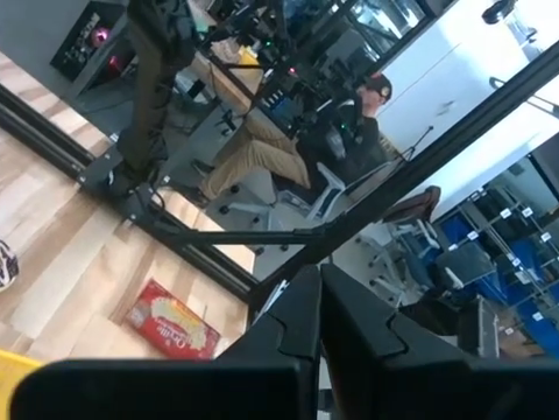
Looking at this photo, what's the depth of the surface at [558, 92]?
That's 346.4 cm.
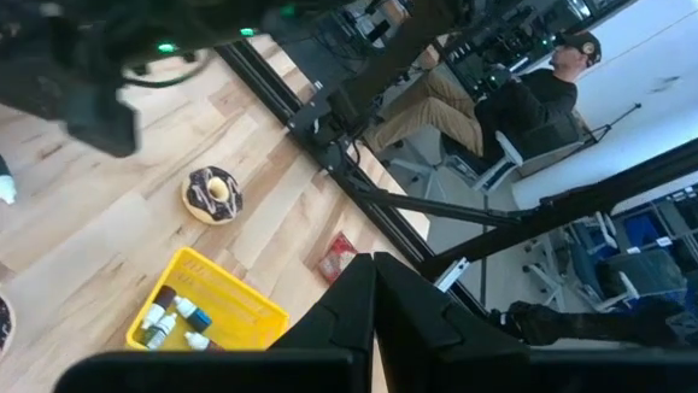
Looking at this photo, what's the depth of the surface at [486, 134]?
That's 248.2 cm.
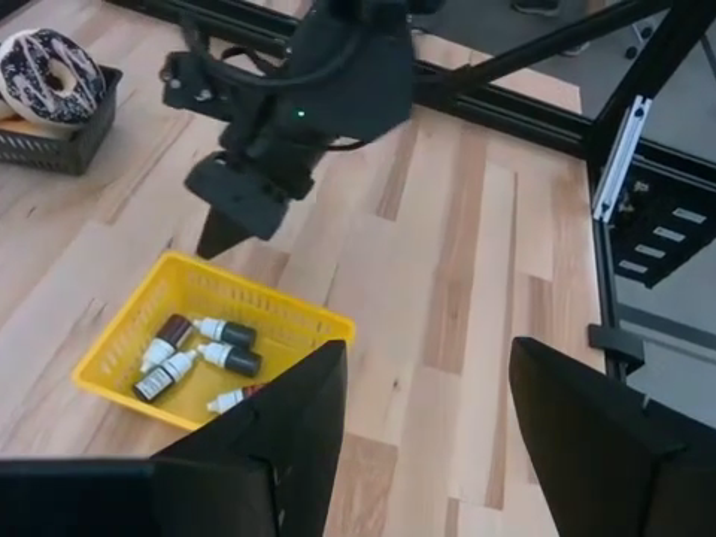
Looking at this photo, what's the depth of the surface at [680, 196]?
That's 64.2 cm.
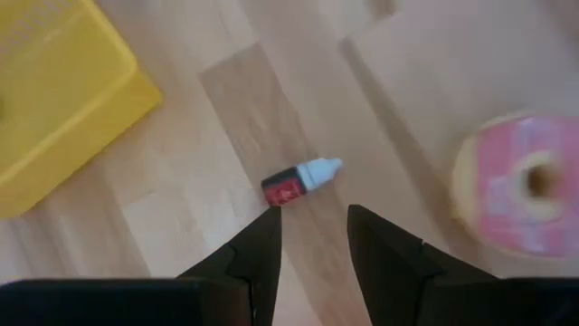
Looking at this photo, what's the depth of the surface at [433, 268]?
That's 6.1 cm.
